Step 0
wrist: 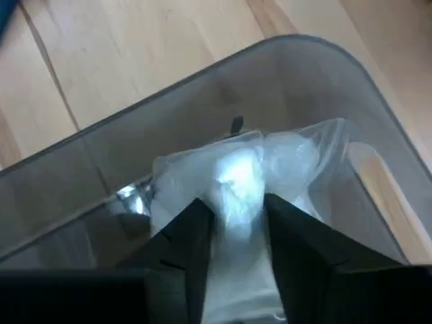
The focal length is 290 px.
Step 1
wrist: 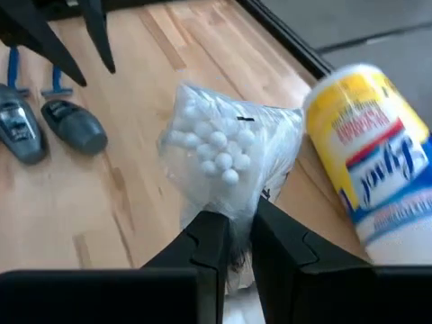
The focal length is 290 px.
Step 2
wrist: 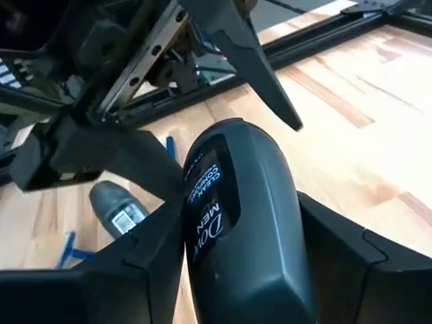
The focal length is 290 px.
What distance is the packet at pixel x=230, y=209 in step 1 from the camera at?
approximately 93 millimeters

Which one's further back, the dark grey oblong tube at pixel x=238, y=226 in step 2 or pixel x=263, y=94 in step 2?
pixel x=263, y=94 in step 2

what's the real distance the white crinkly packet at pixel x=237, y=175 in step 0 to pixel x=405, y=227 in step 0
approximately 137 millimeters

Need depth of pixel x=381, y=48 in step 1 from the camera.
approximately 2097 millimeters

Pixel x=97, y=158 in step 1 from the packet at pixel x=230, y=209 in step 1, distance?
approximately 299 millimeters

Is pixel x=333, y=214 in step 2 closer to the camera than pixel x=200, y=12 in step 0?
yes

